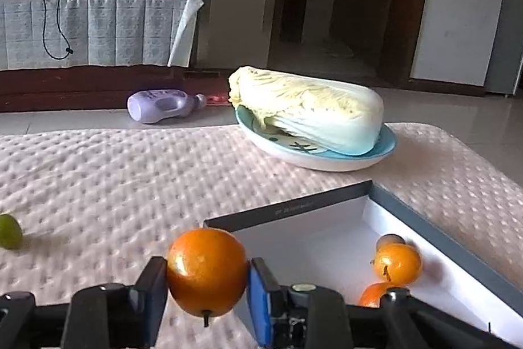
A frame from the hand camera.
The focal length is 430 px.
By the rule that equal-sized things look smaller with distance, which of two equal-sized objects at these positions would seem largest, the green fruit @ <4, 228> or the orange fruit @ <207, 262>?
the orange fruit
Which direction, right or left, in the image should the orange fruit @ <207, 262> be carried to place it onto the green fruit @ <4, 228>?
left
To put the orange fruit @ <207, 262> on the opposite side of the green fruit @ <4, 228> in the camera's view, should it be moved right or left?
left
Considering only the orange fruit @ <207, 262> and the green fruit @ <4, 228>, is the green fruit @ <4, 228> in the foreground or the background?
the background
